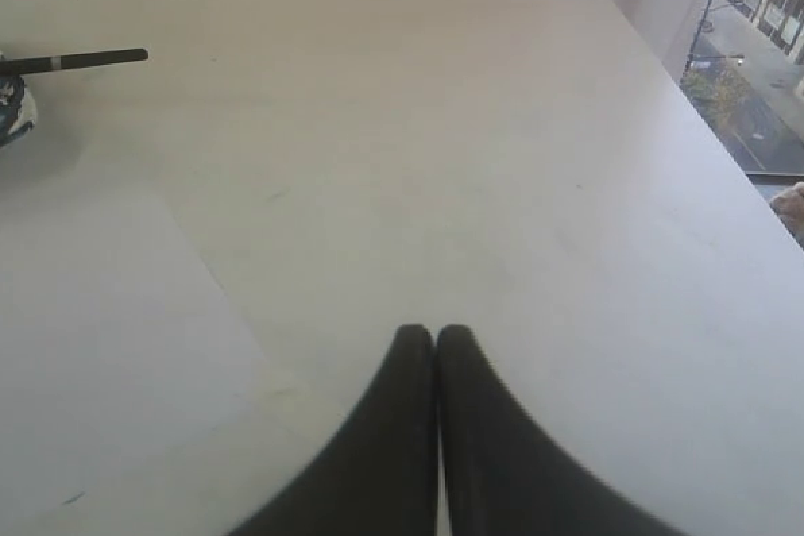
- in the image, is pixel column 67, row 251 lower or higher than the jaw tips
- Higher
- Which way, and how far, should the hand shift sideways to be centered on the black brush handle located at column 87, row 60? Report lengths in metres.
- Left 0.222 m
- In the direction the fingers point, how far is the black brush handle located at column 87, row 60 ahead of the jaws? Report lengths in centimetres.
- About 35.7 cm
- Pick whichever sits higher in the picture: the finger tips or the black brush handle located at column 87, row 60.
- The black brush handle located at column 87, row 60
